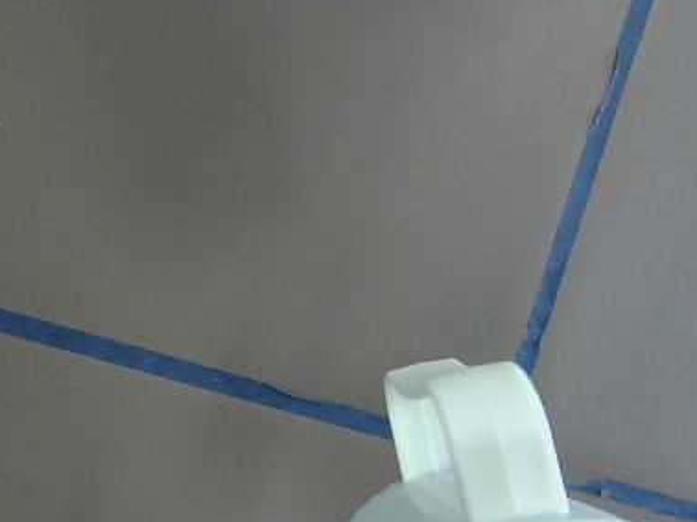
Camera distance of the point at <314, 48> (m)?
0.368 m
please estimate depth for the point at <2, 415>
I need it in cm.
35.0 cm
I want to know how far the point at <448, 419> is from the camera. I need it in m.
0.175 m
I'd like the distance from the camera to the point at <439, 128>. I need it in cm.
38.4 cm
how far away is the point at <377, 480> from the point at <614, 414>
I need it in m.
0.119 m
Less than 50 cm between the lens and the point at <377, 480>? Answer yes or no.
yes
